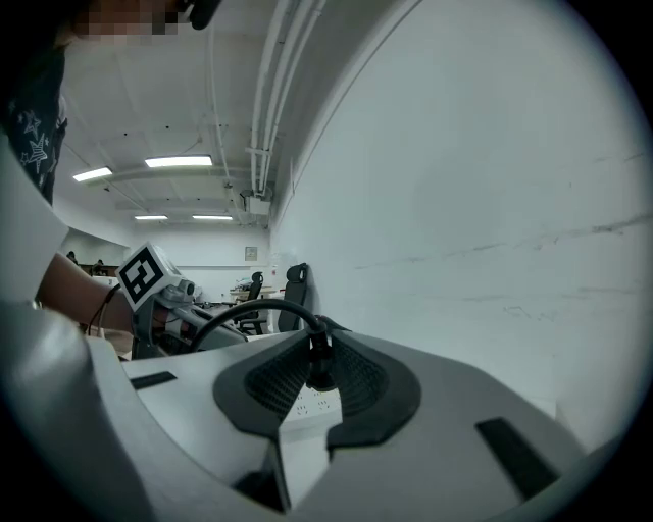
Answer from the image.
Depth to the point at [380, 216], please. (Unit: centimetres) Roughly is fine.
Somewhere near 54 centimetres.
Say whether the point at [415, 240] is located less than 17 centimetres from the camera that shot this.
no
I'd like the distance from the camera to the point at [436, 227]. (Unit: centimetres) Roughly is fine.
Maybe 35 centimetres.
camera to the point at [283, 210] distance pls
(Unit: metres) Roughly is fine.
That's 2.69 metres.
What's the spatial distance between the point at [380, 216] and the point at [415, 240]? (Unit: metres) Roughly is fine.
About 0.18 metres apart.
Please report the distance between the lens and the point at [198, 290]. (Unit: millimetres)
It's 4407 millimetres away.
